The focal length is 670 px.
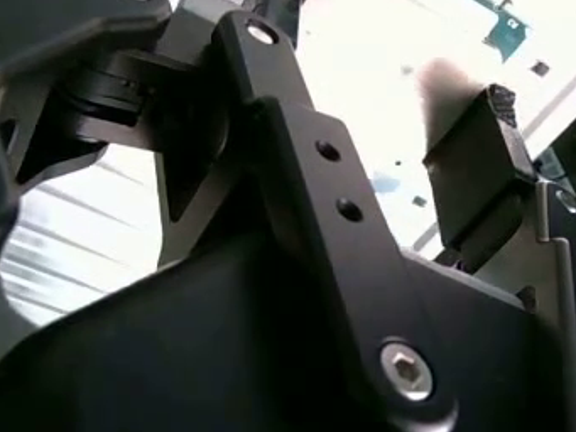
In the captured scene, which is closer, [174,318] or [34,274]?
[174,318]

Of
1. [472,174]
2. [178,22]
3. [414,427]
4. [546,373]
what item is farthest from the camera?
[472,174]

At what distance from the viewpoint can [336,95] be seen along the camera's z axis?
0.495 ft

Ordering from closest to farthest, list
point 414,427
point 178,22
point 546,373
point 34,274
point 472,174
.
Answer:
1. point 414,427
2. point 546,373
3. point 178,22
4. point 472,174
5. point 34,274

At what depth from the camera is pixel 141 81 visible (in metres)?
0.108

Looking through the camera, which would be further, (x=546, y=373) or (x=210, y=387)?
(x=546, y=373)

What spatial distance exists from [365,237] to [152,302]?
2.7cm

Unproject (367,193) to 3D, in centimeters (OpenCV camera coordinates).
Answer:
(1.1, -0.3, 8.9)

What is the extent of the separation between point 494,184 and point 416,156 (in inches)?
1.14

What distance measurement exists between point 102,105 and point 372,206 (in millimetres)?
49

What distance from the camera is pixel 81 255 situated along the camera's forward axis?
510 mm

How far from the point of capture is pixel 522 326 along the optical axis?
0.097m

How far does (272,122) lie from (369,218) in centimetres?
1.9

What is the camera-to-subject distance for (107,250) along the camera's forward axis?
0.504 metres

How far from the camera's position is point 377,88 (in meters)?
0.151

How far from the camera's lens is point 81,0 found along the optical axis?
0.099m

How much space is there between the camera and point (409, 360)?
0.070 metres

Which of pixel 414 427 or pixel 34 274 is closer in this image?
pixel 414 427

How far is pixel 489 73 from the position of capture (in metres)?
0.154

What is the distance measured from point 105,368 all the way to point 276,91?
0.052m

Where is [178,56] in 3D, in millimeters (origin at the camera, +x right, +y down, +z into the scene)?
(-18, -26, 111)

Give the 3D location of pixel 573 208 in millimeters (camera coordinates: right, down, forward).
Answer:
(53, -1, 122)

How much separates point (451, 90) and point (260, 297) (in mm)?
96
